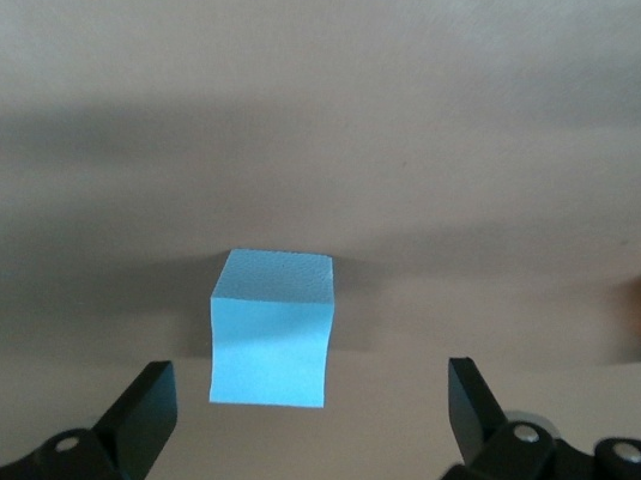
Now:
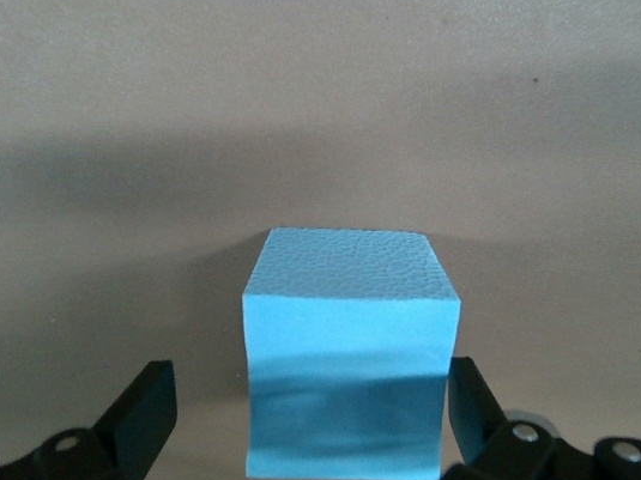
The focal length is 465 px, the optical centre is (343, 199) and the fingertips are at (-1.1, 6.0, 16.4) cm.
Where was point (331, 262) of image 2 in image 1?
[266, 276]
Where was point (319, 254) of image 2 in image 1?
[259, 270]
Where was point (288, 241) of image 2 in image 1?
[241, 260]
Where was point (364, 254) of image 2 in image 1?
[287, 271]
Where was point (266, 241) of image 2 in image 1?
[227, 259]
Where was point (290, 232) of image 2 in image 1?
[243, 253]
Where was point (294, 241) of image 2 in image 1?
[245, 260]
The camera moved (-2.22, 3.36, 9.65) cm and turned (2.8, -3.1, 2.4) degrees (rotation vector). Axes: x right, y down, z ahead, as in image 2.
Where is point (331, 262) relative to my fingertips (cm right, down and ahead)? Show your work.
Same point in image 1: (266, 276)
Lens distortion: small
Without the rotation = (266, 276) rotated by (-2.8, 3.1, -2.4) degrees = (295, 302)
Shift in y = 302 - 262 = 40 px
Pixels from centre = 302 - 199 = 103 px
Depth = (focal length * move down - pixels from centre * move ahead) / shift = (465 * 3.36 - 103 * 9.65) / 40 = (1562.4 - 993.95) / 40 = 568.45 / 40 = 14.2 cm
Right of the camera = (x - centre x) * depth / focal length = (331 - 343) * 14.2 / 465 = -0.4 cm
Down from the camera = (y - centre y) * depth / focal length = (262 - 199) * 14.2 / 465 = 1.9 cm
Offset = (right, down, depth) - fingertips = (-0.4, 1.9, 14.2) - (-1.1, 6.0, 16.4) = (0.7, -4.1, -2.2) cm
Between the fingers? no
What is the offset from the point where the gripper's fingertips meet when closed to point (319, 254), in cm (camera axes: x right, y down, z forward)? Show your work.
Same point in image 1: (259, 270)
Lens distortion: small
Without the rotation = (259, 270) rotated by (-2.8, 3.1, -2.4) degrees = (288, 296)
Shift in y = 296 - 254 = 42 px
Pixels from centre = 296 - 199 = 97 px
Depth = (focal length * move down - pixels from centre * move ahead) / shift = (465 * 3.36 - 97 * 9.65) / 42 = (1562.4 - 936.05) / 42 = 626.35 / 42 = 14.9 cm
Right of the camera = (x - centre x) * depth / focal length = (319 - 343) * 14.9 / 465 = -0.8 cm
Down from the camera = (y - centre y) * depth / focal length = (254 - 199) * 14.9 / 465 = 1.8 cm
Offset = (right, down, depth) - fingertips = (-0.8, 1.8, 14.9) - (-1.1, 6.0, 16.4) = (0.3, -4.2, -1.5) cm
Between the fingers? no
